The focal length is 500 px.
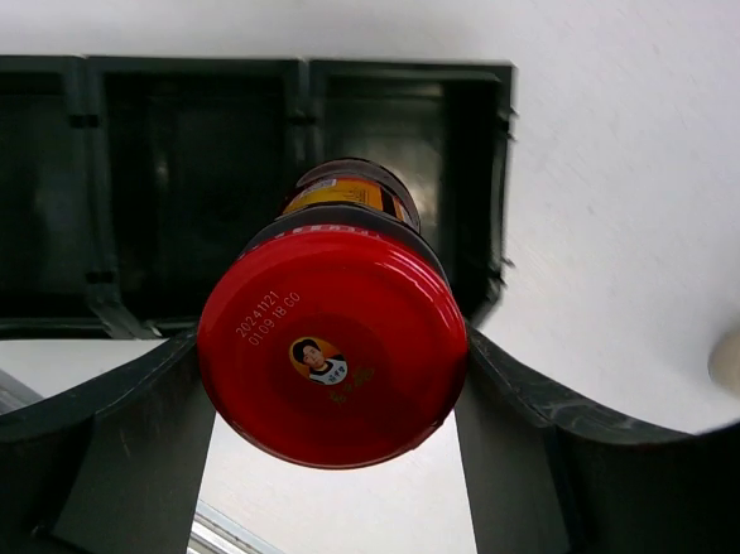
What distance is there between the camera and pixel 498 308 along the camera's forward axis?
39.6cm

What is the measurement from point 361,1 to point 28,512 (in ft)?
1.176

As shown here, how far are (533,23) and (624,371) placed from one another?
0.930 ft

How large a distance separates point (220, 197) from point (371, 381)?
0.894ft

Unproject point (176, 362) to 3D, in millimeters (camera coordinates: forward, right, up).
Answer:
(107, -43, -19)

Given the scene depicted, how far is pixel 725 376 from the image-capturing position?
1.324 ft

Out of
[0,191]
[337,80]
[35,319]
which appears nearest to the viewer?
[337,80]

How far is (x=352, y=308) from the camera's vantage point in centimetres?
11.3

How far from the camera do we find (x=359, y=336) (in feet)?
0.378

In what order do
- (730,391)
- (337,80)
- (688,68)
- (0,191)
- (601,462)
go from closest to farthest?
(601,462)
(337,80)
(0,191)
(688,68)
(730,391)

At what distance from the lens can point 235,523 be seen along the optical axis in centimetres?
41.7

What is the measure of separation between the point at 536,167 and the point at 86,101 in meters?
0.302

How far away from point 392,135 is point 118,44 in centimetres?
20.0

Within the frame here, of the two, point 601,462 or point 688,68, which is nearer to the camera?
point 601,462

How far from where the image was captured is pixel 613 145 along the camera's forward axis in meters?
0.376

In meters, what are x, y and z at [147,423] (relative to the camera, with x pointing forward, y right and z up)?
(0.093, -0.043, -0.028)

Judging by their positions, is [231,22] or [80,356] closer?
[231,22]

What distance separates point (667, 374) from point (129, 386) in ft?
1.463

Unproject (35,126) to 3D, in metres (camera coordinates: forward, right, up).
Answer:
(0.335, -0.234, 0.105)

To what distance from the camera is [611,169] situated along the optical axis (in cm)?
38.0

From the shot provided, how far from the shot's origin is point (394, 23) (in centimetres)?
34.6

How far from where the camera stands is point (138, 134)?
0.321 meters

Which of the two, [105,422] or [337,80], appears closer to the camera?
[105,422]
